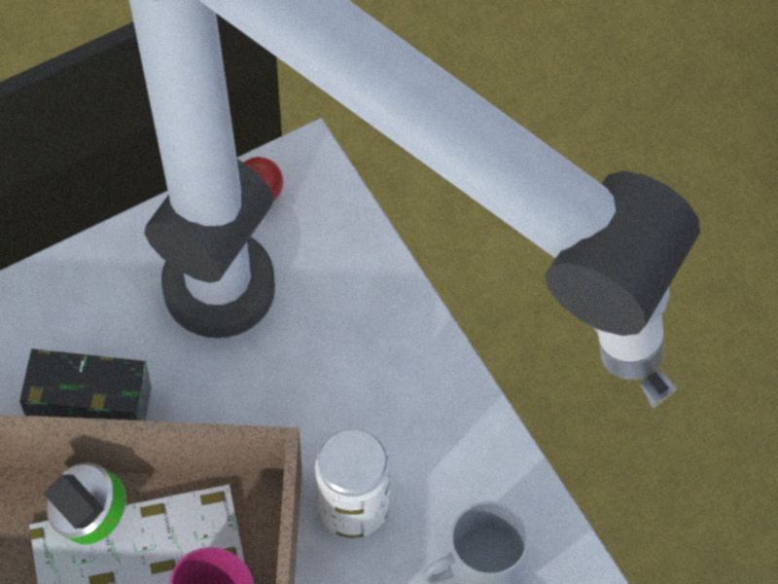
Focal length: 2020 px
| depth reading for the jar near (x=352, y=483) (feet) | 7.0 |
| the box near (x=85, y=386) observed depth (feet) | 7.4 |
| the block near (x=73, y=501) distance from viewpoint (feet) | 7.0 |
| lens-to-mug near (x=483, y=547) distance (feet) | 7.4 |
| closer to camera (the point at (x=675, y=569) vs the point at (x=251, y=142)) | point at (x=251, y=142) |
